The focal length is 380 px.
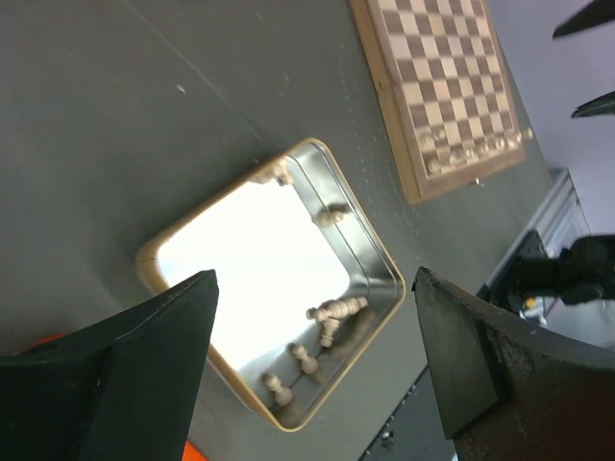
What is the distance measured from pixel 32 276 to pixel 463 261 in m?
0.491

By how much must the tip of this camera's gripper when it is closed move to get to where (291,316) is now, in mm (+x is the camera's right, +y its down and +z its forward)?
(-21, 62, 208)

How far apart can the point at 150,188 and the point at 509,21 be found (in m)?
0.707

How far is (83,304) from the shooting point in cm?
26.4

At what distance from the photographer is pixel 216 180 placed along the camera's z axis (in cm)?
33.1

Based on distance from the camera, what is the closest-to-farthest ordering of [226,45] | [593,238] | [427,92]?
[226,45]
[427,92]
[593,238]

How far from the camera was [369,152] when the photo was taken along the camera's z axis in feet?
1.455

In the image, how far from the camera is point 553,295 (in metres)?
0.539

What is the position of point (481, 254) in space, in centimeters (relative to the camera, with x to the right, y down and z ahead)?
(25.4, 3.6, 55.9)

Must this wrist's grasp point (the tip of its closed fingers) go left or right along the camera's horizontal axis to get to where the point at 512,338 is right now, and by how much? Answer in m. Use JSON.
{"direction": "right", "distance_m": 0.041}

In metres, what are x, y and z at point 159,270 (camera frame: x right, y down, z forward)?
(-0.100, 0.026, 0.244)

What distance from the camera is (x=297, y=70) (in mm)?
394

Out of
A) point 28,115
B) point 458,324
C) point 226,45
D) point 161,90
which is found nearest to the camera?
point 458,324

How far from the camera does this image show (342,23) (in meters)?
0.438

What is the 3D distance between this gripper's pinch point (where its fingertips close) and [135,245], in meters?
0.195

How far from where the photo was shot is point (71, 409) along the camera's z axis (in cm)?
6.2

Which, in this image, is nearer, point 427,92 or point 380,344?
point 380,344

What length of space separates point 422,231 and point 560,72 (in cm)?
45.6

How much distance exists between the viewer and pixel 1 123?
24.7 cm

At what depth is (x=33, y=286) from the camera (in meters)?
0.249

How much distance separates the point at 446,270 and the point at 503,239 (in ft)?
0.524

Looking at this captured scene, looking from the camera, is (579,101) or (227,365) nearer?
(227,365)

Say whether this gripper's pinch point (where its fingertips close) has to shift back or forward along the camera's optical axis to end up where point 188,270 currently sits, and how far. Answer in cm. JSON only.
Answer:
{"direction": "forward", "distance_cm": 15.7}

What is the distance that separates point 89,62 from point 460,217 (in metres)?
0.471

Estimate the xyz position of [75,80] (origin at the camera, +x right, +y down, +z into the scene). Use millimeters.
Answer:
(-175, -112, 274)

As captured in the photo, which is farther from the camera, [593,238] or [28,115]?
[593,238]

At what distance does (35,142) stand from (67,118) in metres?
0.028
